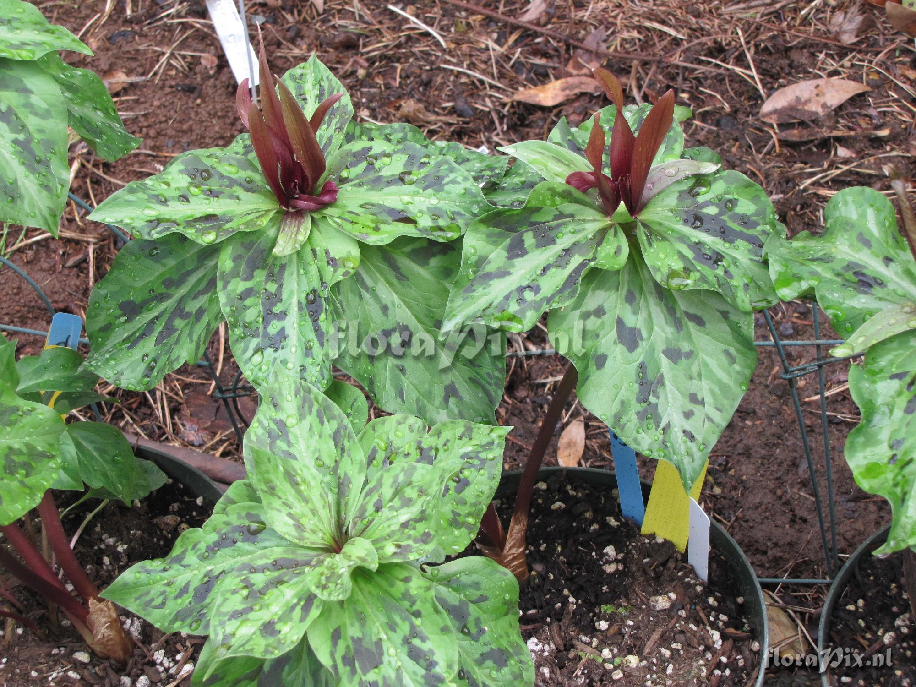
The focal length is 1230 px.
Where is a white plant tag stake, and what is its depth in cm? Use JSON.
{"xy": [698, 541], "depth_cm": 72.9}
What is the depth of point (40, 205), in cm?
63.9
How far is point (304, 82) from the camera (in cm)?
70.3
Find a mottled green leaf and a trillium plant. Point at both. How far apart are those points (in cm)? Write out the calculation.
Mottled green leaf: at (656, 361), depth ≈ 63.4 cm
Trillium plant: at (623, 281), depth ≈ 64.3 cm
Offset across the image ≈ 4.5 cm
Depth offset = 64.3 - 63.4 = 0.9 cm
Distance = √(offset across the image² + depth offset²) = √(4.5² + 0.9²) = 4.6 cm
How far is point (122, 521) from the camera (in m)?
0.797
